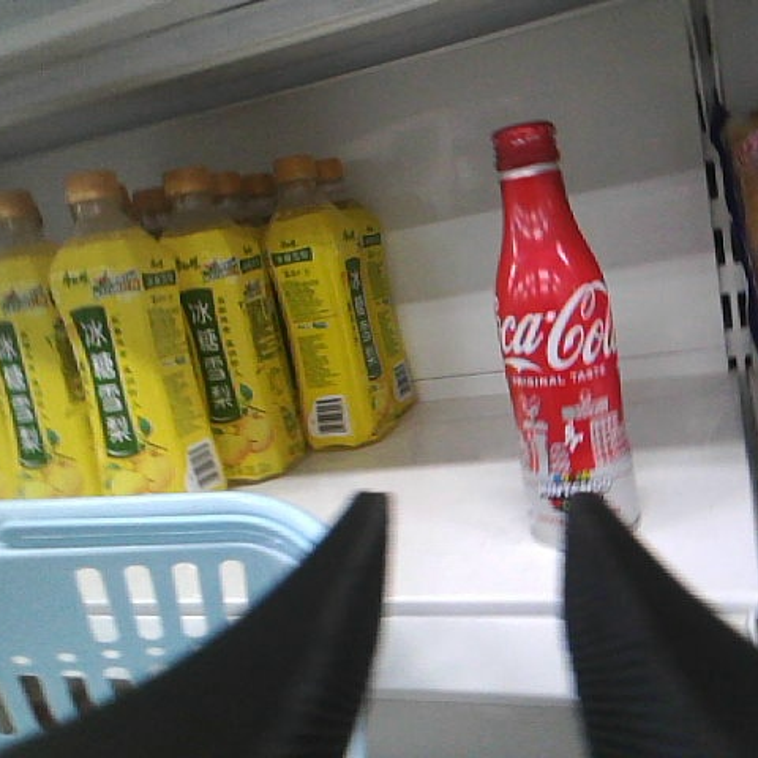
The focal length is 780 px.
<question>If someone blew on the basket located at (98, 588) from the side facing away from the middle of the photo, which way would it drift in the image, left or right?</question>
<answer>right</answer>
<question>To push the basket located at (98, 588) out of the shot without it ever being centred, should the camera turn right or left?</question>
<answer>right</answer>
